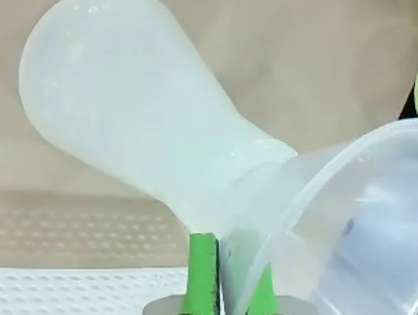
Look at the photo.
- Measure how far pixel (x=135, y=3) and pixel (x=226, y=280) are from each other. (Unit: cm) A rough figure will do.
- approx. 19 cm
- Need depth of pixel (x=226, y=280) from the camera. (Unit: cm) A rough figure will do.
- approx. 13 cm
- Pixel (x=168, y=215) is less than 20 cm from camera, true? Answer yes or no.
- no
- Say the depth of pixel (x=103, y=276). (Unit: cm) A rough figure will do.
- approx. 36 cm
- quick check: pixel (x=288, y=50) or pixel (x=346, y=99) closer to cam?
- pixel (x=288, y=50)
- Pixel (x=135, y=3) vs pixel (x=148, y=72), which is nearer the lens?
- pixel (x=148, y=72)
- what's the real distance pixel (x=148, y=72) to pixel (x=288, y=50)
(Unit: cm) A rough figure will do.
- approx. 18 cm
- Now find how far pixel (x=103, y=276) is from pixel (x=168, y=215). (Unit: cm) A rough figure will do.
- approx. 7 cm
